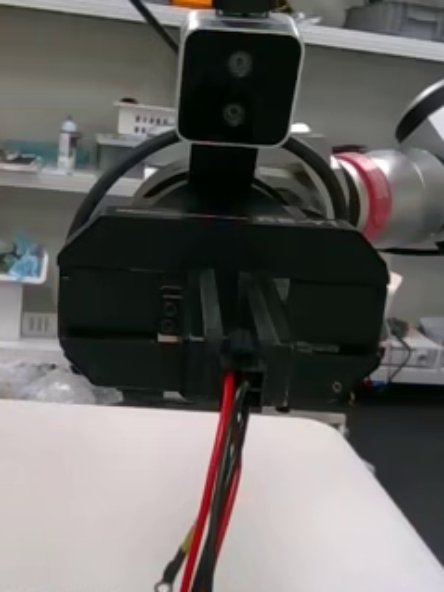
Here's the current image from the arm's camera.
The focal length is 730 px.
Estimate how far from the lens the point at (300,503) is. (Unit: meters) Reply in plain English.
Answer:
The depth of the point at (300,503) is 0.860 meters.
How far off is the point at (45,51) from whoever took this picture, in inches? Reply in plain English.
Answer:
The z-distance from the camera to the point at (45,51) is 112.7 inches.
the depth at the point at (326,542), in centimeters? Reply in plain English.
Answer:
Measured from the camera, the point at (326,542) is 78.6 centimeters away.
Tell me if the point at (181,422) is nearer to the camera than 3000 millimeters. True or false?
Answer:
True.
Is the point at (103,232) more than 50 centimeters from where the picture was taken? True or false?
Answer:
False.
